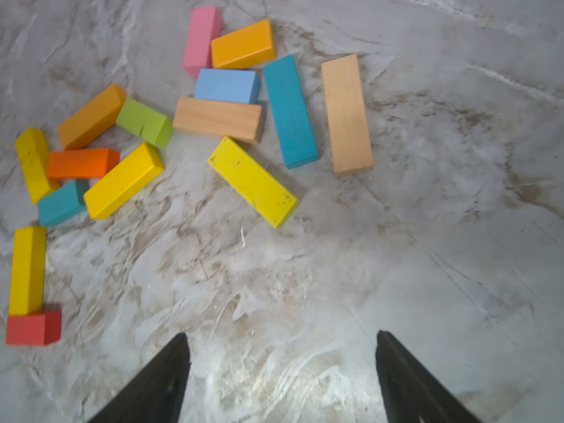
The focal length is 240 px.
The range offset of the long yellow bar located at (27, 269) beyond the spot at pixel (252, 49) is 4.9 cm.
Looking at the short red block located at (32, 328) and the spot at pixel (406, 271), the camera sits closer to the spot at pixel (406, 271).
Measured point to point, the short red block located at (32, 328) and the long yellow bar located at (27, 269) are 6.1 cm apart.
